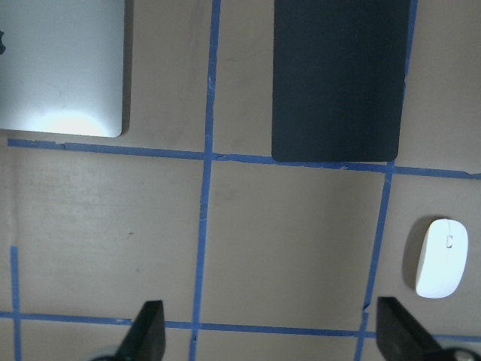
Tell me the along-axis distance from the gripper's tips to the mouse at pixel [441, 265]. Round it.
0.30 metres

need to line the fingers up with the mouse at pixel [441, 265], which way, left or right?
right

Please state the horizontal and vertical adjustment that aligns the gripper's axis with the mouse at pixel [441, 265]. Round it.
right 0.25 metres, down 0.09 metres

